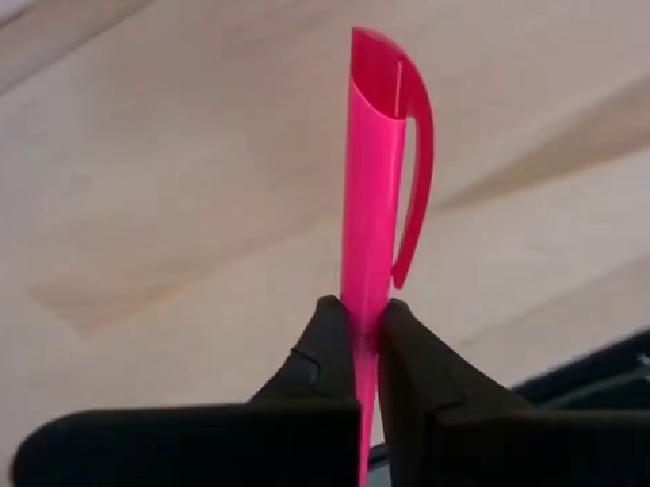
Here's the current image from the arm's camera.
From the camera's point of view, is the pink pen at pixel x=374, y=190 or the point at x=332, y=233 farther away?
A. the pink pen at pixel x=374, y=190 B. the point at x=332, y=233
B.
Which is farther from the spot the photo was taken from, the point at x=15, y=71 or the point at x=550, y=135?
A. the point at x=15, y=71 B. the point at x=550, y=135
B.
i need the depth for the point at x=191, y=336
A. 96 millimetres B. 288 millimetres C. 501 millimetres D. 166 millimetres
D.
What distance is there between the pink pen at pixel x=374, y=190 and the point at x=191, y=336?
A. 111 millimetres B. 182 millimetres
A.
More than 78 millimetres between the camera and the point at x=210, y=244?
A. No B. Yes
B.
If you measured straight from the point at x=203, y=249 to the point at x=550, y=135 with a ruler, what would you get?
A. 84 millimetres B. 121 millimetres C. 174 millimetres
B.
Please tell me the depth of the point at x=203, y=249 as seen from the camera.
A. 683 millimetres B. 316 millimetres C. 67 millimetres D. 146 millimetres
D.
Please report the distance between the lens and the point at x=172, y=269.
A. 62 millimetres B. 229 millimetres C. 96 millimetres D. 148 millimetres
D.
